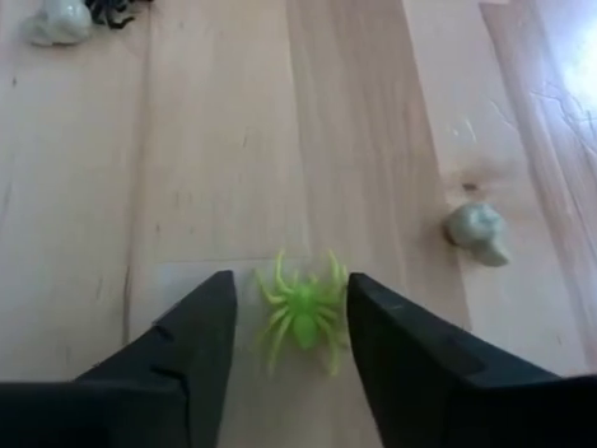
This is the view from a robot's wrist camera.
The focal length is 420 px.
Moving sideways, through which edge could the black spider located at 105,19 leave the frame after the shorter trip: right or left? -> left
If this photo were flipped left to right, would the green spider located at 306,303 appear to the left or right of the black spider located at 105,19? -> left
